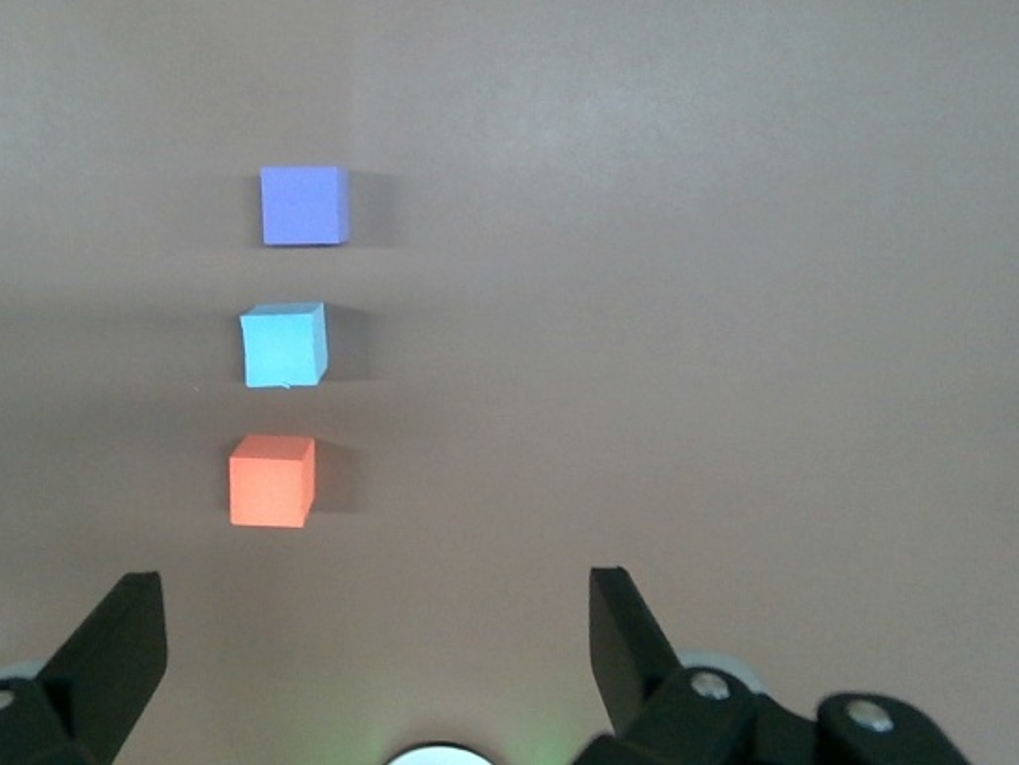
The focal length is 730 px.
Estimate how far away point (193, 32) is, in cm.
60.4
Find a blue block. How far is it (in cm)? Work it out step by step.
Position in the image: (305, 199)
Edges: (262, 205), (346, 205)
Span in pixels = 346 - 262 = 84 px
True span ≈ 6.6 cm
Depth = focal length * true span / span in pixels = 730 * 6.6 / 84 = 57.4 cm
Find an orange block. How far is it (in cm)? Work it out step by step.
Position in the image: (273, 466)
Edges: (272, 436), (272, 526)
Span in pixels = 526 - 436 = 90 px
True span ≈ 7.8 cm
Depth = focal length * true span / span in pixels = 730 * 7.8 / 90 = 63.3 cm
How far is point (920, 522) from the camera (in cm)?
65.4
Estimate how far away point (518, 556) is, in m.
0.679
